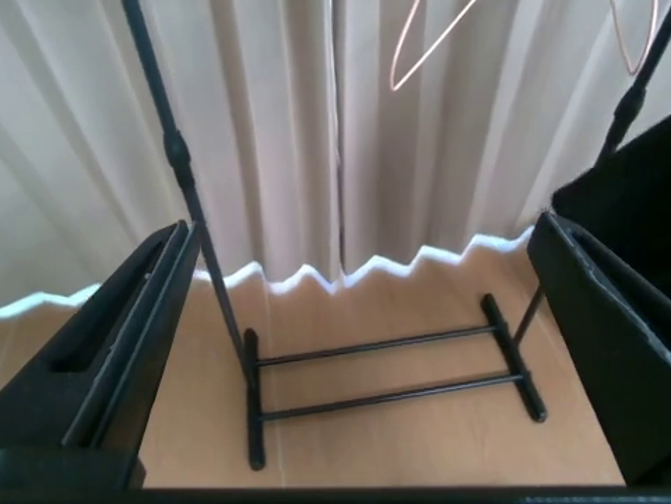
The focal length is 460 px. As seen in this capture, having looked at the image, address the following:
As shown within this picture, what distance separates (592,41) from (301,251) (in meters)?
0.956

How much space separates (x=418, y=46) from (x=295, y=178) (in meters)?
0.457

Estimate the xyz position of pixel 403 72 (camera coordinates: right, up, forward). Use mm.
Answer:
(157, 421, 1065)

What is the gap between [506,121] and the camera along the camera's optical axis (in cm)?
126.5

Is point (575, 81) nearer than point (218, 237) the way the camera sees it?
Yes

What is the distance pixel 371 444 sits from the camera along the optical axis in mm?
1185

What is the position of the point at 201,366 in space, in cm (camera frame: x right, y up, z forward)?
(-39.7, -33.7, 134.4)

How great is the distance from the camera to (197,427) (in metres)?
1.223

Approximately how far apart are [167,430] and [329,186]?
2.586 ft

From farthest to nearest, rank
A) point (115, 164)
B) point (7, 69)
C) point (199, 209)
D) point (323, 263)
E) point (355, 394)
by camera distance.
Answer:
point (323, 263), point (355, 394), point (115, 164), point (7, 69), point (199, 209)

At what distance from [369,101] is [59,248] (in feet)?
3.213

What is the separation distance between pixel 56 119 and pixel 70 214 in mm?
304

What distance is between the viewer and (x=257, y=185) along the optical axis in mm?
1196

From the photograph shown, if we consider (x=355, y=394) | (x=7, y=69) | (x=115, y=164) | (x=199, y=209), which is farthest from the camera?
(x=355, y=394)

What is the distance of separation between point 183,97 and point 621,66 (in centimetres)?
108.2

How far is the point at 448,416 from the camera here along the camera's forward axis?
1.230 m

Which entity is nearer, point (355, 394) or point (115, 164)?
point (115, 164)

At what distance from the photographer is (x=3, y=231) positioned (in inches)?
48.13

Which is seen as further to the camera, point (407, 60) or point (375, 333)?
point (375, 333)

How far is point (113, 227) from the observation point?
127.8cm

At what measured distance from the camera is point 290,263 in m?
1.467

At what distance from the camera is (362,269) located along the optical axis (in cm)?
157.0

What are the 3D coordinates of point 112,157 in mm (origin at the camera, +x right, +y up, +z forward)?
(-543, 230, 1097)
